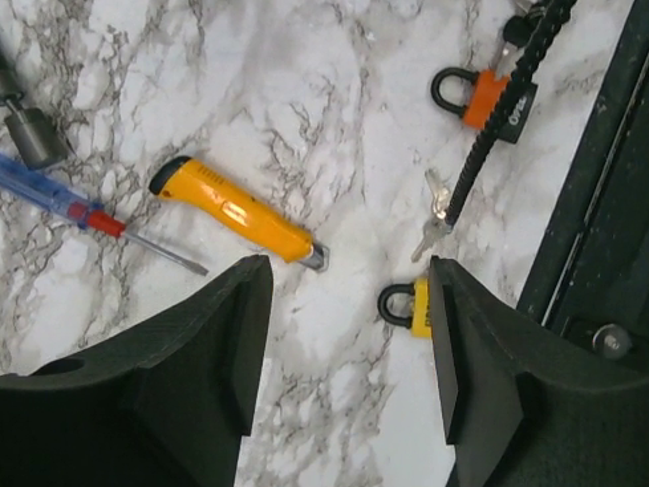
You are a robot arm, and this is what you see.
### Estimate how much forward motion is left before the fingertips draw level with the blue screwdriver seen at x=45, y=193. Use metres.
The blue screwdriver seen at x=45, y=193: 0.176 metres.

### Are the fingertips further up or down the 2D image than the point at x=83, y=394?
In the 2D image, the fingertips appear further up.

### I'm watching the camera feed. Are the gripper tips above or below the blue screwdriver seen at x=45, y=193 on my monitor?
In the shot, the gripper tips are below the blue screwdriver seen at x=45, y=193.

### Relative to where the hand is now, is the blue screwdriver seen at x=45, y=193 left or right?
Looks like left.

